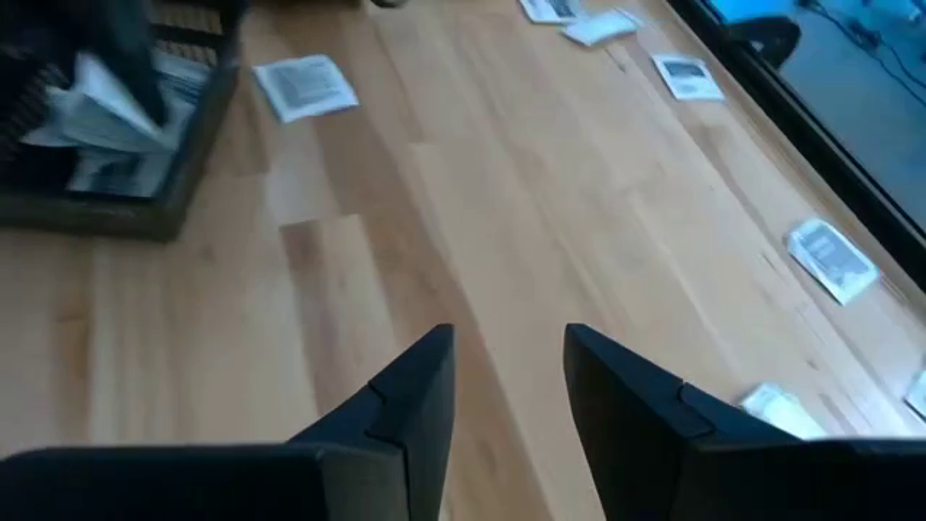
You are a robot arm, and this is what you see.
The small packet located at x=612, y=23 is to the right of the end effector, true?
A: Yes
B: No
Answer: A
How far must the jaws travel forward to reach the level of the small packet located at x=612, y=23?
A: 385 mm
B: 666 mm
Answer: A
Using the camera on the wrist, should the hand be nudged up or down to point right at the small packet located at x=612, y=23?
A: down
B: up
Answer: B
